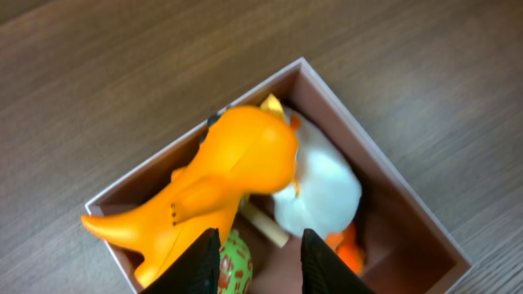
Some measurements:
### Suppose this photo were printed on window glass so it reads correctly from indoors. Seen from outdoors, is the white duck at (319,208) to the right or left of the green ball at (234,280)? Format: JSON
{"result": "left"}

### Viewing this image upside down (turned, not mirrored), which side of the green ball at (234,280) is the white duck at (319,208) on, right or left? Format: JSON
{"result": "left"}

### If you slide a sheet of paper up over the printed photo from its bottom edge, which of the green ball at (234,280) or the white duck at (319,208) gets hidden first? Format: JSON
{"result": "the green ball"}

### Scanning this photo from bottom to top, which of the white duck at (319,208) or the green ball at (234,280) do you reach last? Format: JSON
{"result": "the white duck"}

